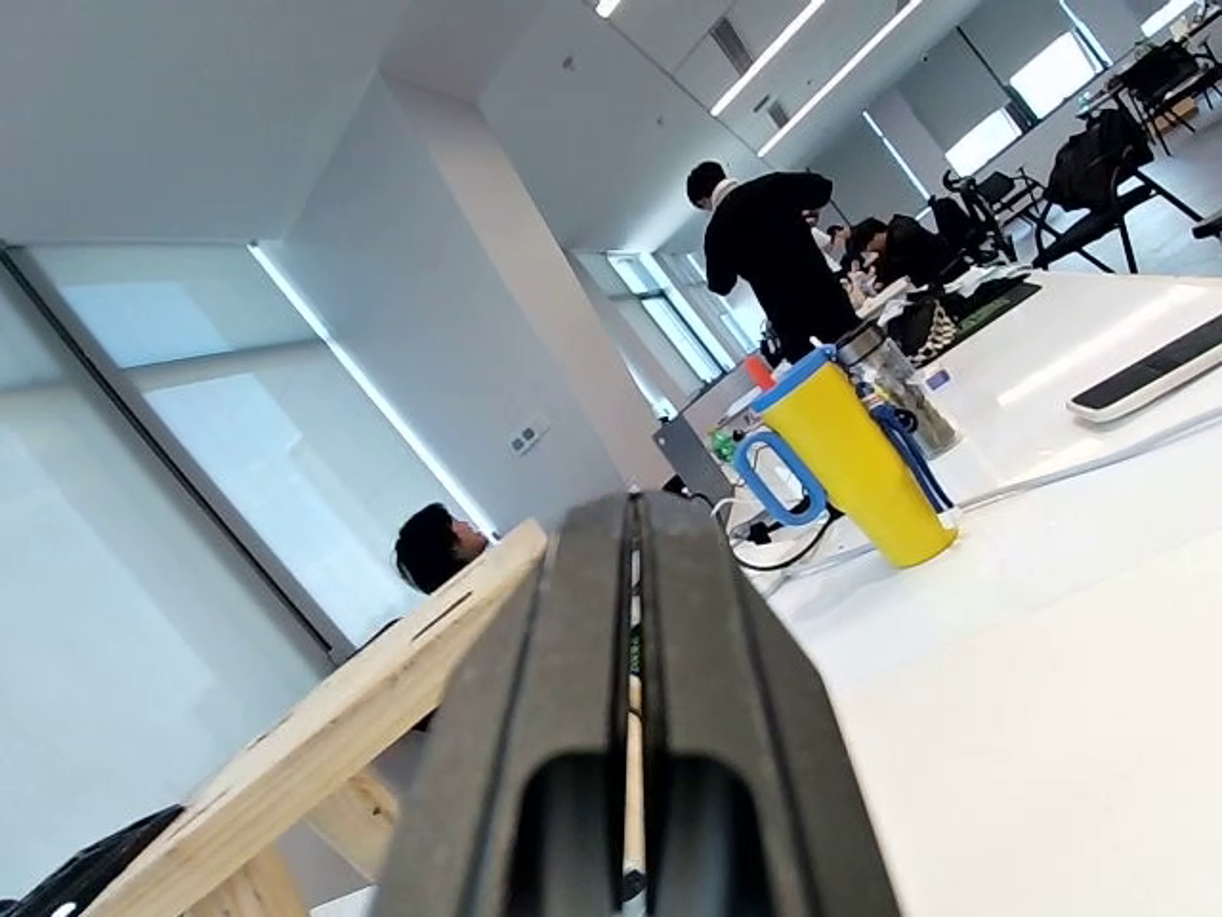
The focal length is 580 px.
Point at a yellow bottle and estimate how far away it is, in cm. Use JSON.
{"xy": [825, 434], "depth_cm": 49.9}
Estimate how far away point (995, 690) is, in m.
0.333
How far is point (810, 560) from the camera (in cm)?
68.7
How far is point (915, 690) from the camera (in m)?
0.379
